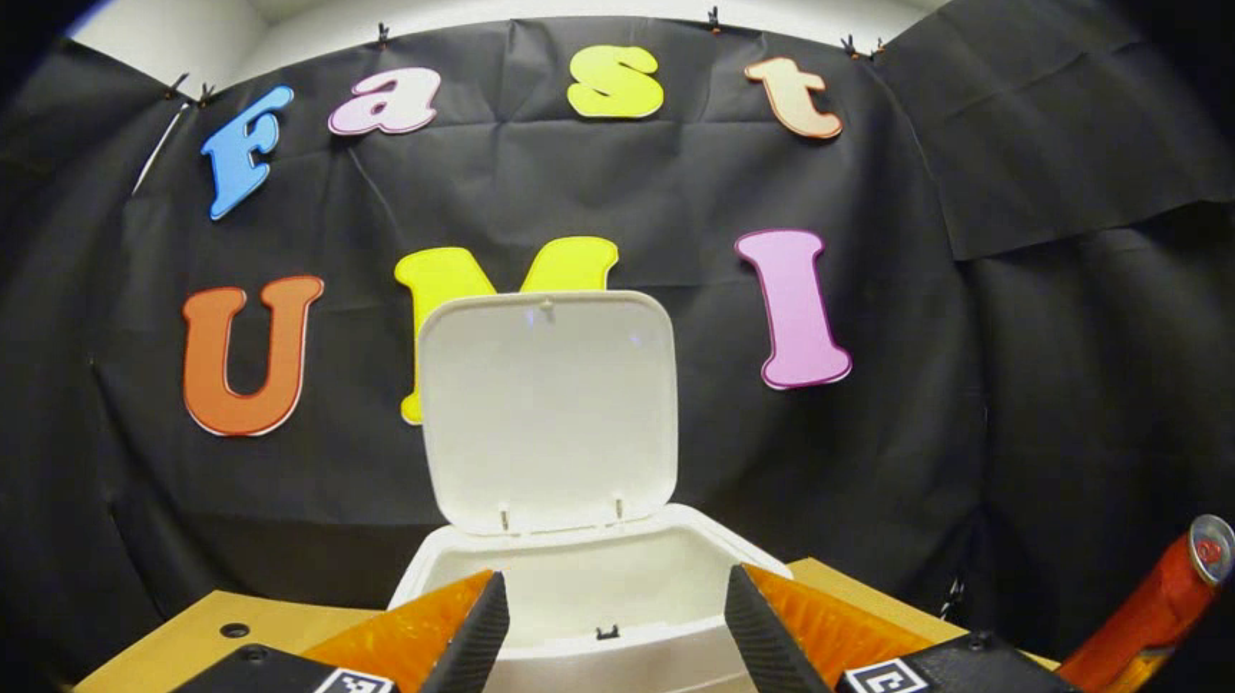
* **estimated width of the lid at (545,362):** 18.1 centimeters
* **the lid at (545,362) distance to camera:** 31.0 centimeters
